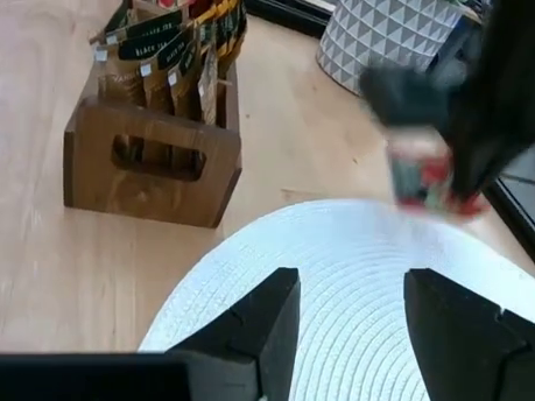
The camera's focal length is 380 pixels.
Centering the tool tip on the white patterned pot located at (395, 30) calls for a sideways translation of three inches to the right.
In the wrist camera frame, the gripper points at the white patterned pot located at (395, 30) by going up.
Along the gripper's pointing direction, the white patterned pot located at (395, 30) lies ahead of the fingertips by thirteen inches.
